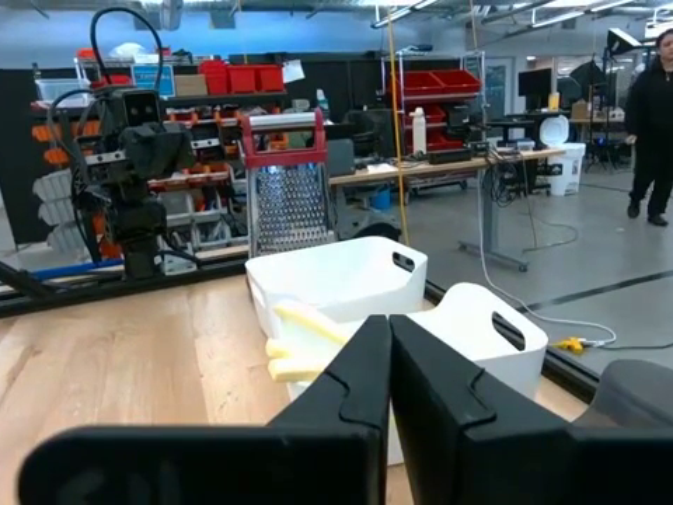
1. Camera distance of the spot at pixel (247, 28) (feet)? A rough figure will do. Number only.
15
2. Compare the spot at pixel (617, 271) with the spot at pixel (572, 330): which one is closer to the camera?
spot at pixel (572, 330)
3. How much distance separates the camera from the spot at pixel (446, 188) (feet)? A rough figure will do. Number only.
18
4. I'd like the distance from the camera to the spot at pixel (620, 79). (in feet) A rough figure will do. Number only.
17
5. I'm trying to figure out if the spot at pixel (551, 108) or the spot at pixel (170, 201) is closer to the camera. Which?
spot at pixel (170, 201)
